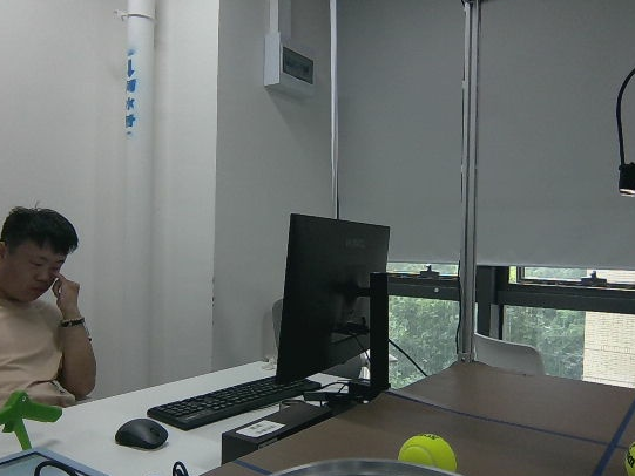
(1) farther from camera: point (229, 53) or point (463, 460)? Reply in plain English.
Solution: Between point (229, 53) and point (463, 460), the greater distance from the camera belongs to point (229, 53).
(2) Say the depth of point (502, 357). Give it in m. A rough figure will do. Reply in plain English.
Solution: Relative to the camera, point (502, 357) sits at a depth of 2.0 m.
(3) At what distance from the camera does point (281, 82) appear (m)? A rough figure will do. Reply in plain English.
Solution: Looking through the camera, point (281, 82) is about 2.7 m away.
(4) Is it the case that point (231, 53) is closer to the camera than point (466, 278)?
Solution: no
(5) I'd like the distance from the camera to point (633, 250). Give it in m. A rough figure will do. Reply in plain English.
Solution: Looking through the camera, point (633, 250) is about 2.3 m away.
